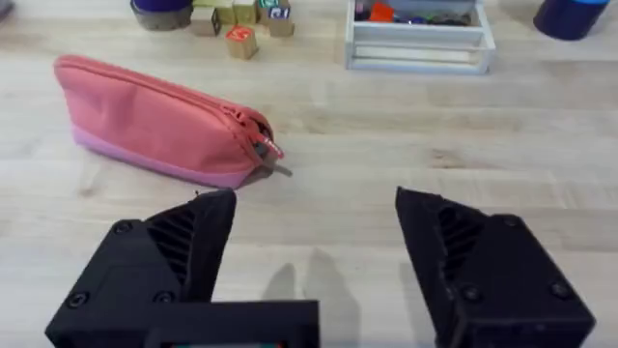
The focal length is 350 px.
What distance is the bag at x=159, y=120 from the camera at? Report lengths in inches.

13 inches

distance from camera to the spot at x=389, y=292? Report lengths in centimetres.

31 centimetres

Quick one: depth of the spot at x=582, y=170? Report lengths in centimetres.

38 centimetres

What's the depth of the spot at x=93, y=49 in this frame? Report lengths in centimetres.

50 centimetres

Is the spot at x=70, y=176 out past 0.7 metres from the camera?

Nope

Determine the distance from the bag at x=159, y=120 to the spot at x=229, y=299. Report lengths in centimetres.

17 centimetres

